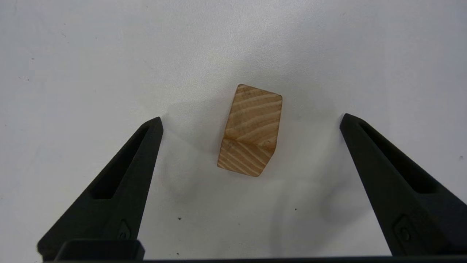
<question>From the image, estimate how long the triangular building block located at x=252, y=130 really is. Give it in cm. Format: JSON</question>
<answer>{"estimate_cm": 4.6}</answer>
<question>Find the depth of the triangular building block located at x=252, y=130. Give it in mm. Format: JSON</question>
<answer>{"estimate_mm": 109}</answer>
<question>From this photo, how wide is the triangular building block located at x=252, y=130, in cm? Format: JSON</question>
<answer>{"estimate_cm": 2.4}</answer>
